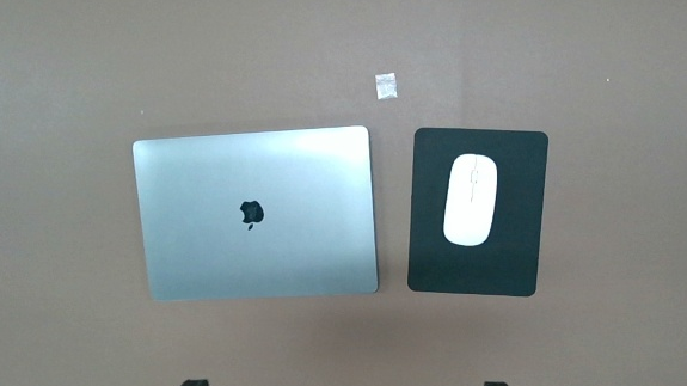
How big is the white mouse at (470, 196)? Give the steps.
Actual span: about 11.5 cm
Endpoints: (464, 245), (477, 154)
Span in the image = sqrt((477 - 464)^2 + (245 - 154)^2) = 92 px
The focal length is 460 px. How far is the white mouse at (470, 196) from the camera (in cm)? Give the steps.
Depth = focal length * actual span / span in the image = 460 * 11.5 / 92 = 57.5 cm
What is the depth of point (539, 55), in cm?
54.8
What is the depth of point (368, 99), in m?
0.568
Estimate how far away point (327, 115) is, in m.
0.574
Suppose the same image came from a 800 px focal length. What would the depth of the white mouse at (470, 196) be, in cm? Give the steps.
Depth = focal length * actual span / span in the image = 800 * 11.5 / 92 = 100.0 cm
